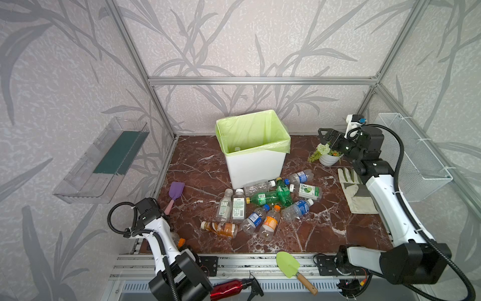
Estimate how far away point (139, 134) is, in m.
0.733
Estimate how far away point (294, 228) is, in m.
0.851
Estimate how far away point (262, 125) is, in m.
0.955
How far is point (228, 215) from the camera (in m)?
0.866
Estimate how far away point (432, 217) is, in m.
0.702
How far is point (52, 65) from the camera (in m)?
0.528
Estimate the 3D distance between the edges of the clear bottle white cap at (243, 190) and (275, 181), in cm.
17.4
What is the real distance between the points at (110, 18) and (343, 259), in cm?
128.9
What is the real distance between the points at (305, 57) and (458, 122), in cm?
63.7
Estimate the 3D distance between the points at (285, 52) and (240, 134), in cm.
45.2
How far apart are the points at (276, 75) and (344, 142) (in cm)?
52.7
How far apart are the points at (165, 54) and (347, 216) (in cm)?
116.9
